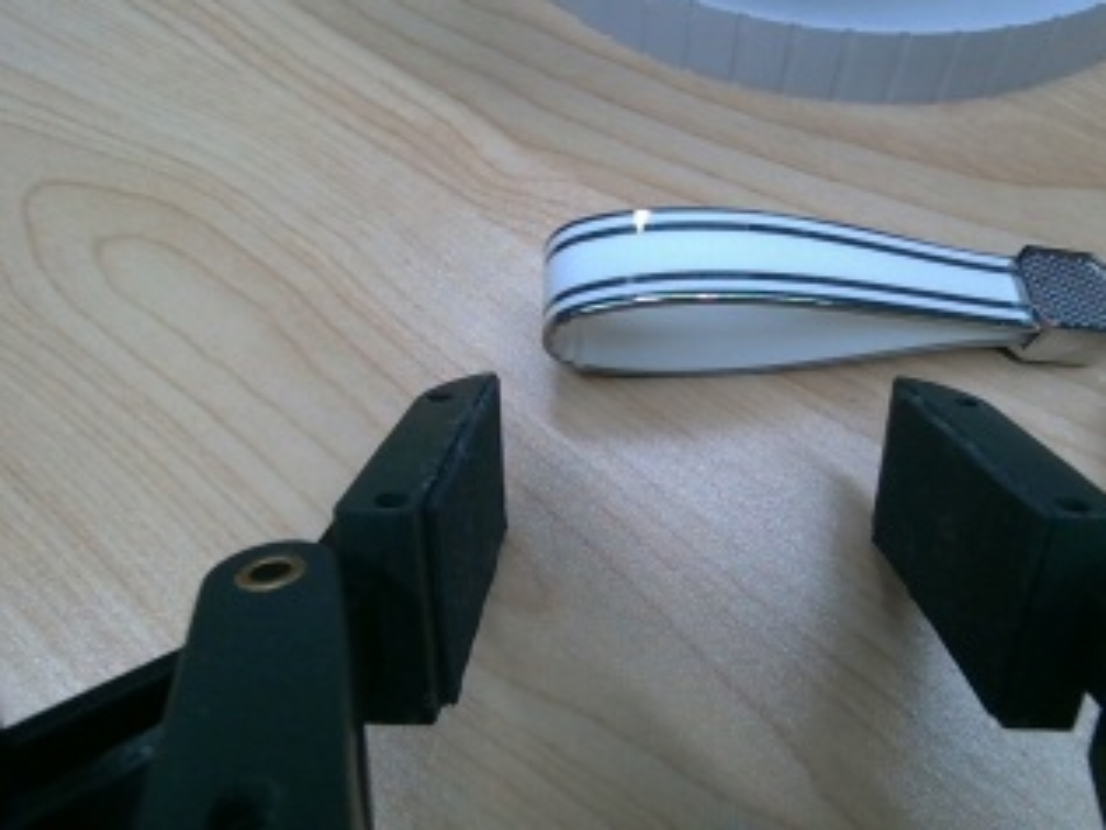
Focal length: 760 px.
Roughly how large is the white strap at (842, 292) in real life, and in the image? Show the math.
True size ≈ 7.2 cm
Endpoints: (547, 292), (1023, 292)
Apparent size = 1023 - 547 = 476 px
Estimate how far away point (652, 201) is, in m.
0.14
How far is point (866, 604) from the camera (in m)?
0.10
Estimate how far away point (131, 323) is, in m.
0.12
